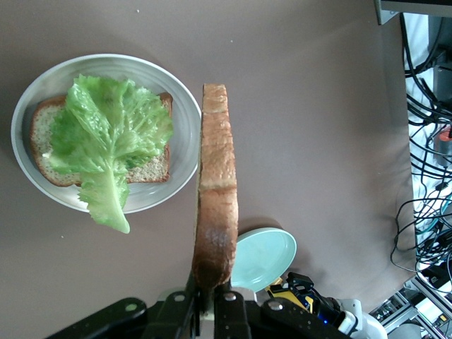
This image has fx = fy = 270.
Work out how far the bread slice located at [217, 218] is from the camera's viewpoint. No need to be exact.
5 in
